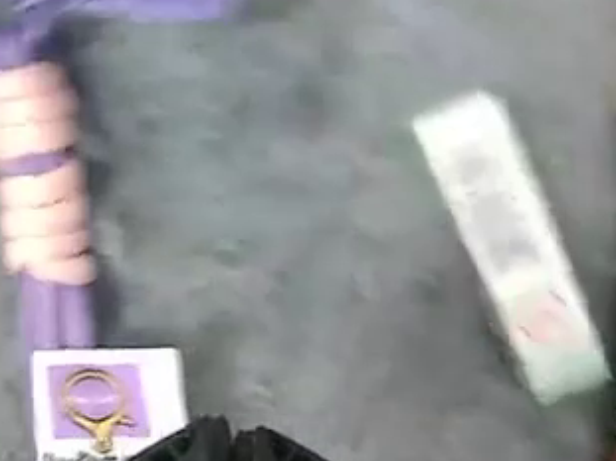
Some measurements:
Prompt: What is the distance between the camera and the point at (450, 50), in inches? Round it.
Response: 8 inches

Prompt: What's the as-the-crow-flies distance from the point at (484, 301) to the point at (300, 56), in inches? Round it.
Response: 3 inches

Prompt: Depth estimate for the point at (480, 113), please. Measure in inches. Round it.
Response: 7 inches

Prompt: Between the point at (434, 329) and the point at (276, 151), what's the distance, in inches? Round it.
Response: 2 inches

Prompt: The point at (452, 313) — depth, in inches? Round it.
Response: 8 inches

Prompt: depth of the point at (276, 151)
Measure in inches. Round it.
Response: 8 inches

